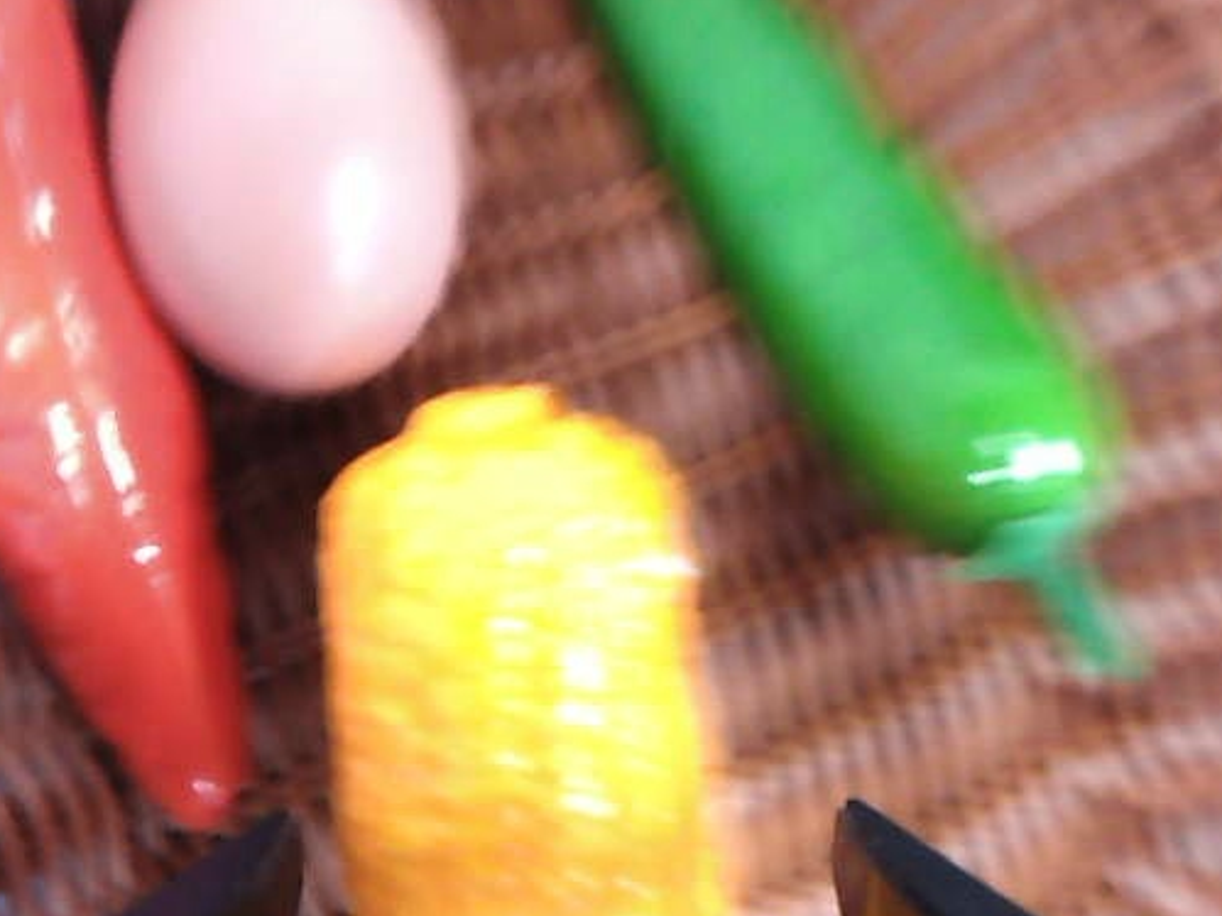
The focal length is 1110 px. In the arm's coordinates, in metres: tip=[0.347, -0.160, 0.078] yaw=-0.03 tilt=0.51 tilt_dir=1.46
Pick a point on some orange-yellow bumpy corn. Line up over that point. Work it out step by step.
Orange-yellow bumpy corn: at (532, 792)
Where the gripper would land: (580, 836)
Offset right in the picture ≈ -0.005 m
Offset up in the picture ≈ 0.005 m
Picture right, in the arm's axes = (cos(yaw), sin(yaw)) = (cos(-0.03), sin(-0.03)) = (1.000, -0.030)
Picture up, in the arm's axes = (-sin(yaw), cos(yaw)) = (0.030, 1.000)
Move = offset right * picture right + offset up * picture up = -0.005 * (1.000, -0.030) + 0.005 * (0.030, 1.000) = (-0.005, 0.005) m
Target = tip + move = (0.347, -0.160) + (-0.005, 0.005) = (0.342, -0.155) m
Distance to move = sqrt((-0.005)^2 + 0.005^2) = 0.007 m
Lined up already (within 0.02 m)? 0.007 < 0.02, so yes
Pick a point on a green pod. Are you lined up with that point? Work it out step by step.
Green pod: at (873, 302)
Where the gripper would land: (580, 836)
Offset right in the picture ≈ 0.039 m
Offset up in the picture ≈ 0.065 m
Picture right, in the arm's axes = (cos(yaw), sin(yaw)) = (cos(-0.03), sin(-0.03)) = (1.000, -0.030)
Picture up, in the arm's axes = (-sin(yaw), cos(yaw)) = (0.030, 1.000)
Move = offset right * picture right + offset up * picture up = 0.039 * (1.000, -0.030) + 0.065 * (0.030, 1.000) = (0.041, 0.064) m
Target = tip + move = (0.347, -0.160) + (0.041, 0.064) = (0.388, -0.096) m
Distance to move = sqrt(0.041^2 + 0.064^2) = 0.076 m
Lined up (within 0.02 m)? 0.076 >= 0.02, so no
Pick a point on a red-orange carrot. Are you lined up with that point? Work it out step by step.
Red-orange carrot: at (42, 349)
Where the gripper would land: (580, 836)
Offset right in the picture ≈ -0.063 m
Offset up in the picture ≈ 0.057 m
Picture right, in the arm's axes = (cos(yaw), sin(yaw)) = (cos(-0.03), sin(-0.03)) = (1.000, -0.030)
Picture up, in the arm's axes = (-sin(yaw), cos(yaw)) = (0.030, 1.000)
Move = offset right * picture right + offset up * picture up = -0.063 * (1.000, -0.030) + 0.057 * (0.030, 1.000) = (-0.061, 0.059) m
Target = tip + move = (0.347, -0.160) + (-0.061, 0.059) = (0.286, -0.101) m
Distance to move = sqrt((-0.061)^2 + 0.059^2) = 0.085 m
Lined up (within 0.02 m)? 0.085 >= 0.02, so no
